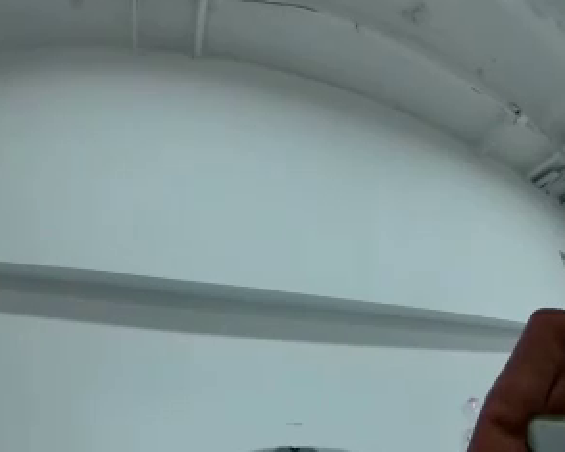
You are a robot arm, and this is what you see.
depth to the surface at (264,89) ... 1669mm
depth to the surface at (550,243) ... 1899mm
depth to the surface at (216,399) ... 862mm
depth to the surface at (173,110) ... 1392mm
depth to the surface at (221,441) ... 784mm
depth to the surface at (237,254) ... 1054mm
